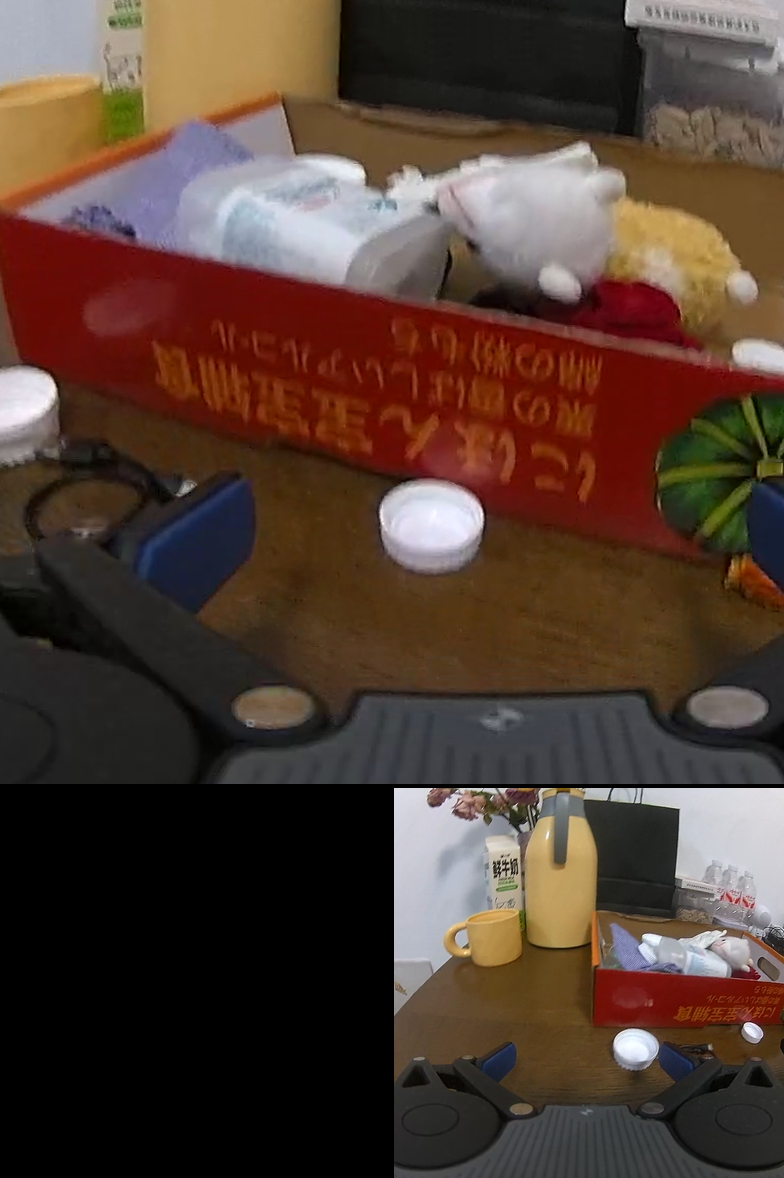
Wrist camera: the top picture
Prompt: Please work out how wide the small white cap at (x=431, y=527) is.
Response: 3.0 centimetres

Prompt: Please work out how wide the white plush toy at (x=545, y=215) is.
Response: 4.3 centimetres

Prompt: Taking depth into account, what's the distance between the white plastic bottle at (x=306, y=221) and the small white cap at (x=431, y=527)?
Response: 10.7 centimetres

